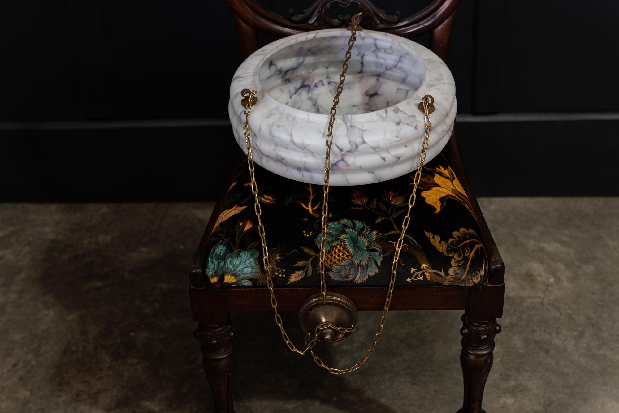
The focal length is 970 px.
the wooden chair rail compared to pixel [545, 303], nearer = wooden chair rail
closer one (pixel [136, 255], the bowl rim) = bowl rim
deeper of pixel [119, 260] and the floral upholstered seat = pixel [119, 260]
